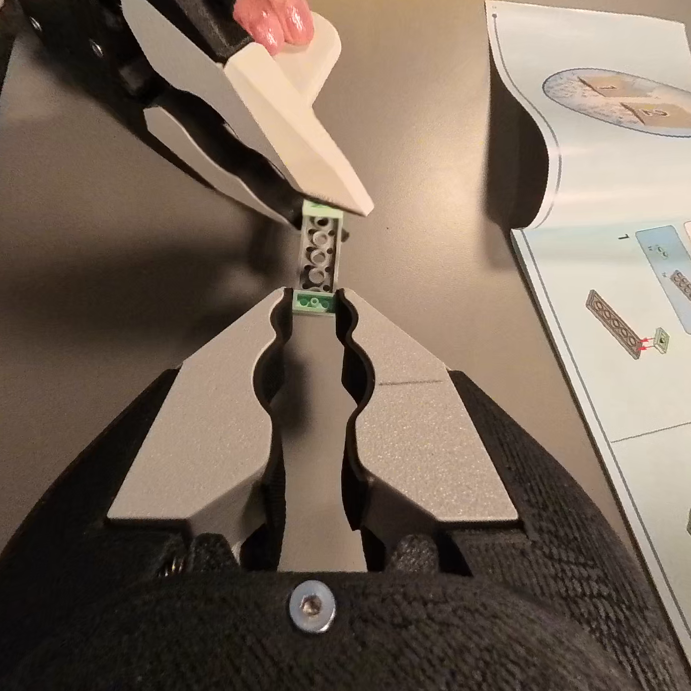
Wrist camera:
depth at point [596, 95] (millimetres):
211
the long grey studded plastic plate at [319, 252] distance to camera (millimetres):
154
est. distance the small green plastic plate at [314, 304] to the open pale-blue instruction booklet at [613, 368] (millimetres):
136
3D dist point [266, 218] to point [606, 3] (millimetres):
264
